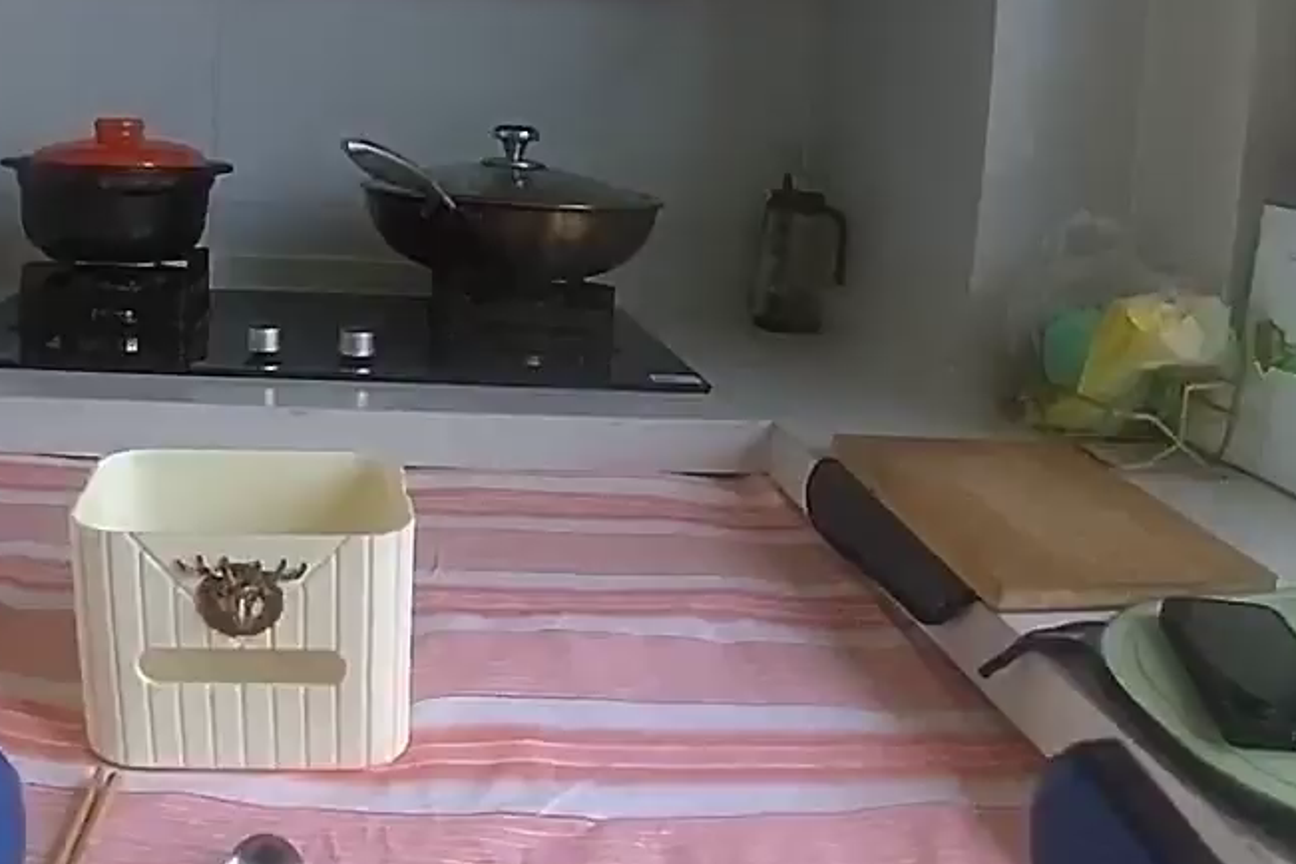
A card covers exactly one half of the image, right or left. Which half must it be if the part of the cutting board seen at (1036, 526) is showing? Left.
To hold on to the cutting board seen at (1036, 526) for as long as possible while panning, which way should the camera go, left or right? Right.
